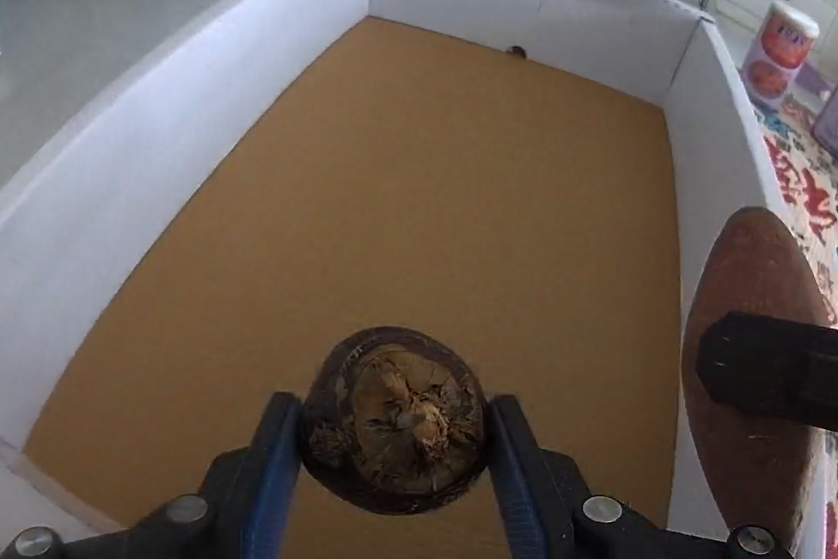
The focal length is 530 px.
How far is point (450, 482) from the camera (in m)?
0.09
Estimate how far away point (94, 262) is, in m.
0.23
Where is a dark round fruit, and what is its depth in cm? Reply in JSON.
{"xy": [394, 438], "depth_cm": 9.4}
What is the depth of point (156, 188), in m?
0.26
